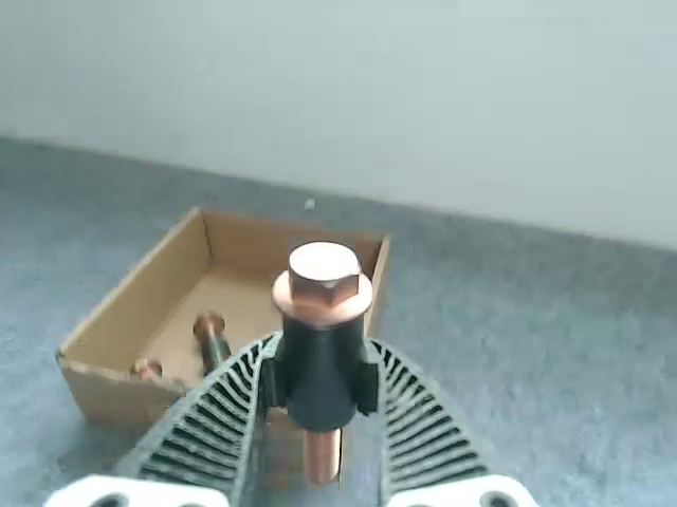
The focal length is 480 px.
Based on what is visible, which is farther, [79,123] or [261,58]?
[79,123]

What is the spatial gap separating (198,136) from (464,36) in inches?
11.56

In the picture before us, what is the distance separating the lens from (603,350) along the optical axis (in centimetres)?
33.7

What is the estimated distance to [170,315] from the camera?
0.346 meters

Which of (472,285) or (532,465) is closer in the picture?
(532,465)

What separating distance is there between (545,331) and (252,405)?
303mm

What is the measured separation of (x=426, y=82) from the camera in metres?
0.427

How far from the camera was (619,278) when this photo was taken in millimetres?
406

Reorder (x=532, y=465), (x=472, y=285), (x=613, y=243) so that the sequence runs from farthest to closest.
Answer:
(x=613, y=243) → (x=472, y=285) → (x=532, y=465)

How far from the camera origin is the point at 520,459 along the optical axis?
0.871ft

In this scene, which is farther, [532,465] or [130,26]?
[130,26]

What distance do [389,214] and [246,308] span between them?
18.8 cm

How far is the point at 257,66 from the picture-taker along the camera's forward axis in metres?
0.461

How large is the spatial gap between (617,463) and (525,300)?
0.137 meters

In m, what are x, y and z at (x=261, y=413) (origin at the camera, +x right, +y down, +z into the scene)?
(-0.019, 0.034, 0.101)

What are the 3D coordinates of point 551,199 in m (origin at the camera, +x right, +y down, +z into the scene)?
(0.190, -0.052, 0.453)

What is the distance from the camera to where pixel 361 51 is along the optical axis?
0.427 meters

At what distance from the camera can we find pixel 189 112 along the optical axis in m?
0.509

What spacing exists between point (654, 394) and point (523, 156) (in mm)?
227

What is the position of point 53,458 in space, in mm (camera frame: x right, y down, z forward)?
(-159, 110, 255)

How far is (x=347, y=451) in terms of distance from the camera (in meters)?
0.265

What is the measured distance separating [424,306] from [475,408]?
0.094m

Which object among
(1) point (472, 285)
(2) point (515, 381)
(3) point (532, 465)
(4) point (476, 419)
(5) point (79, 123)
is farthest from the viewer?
(5) point (79, 123)
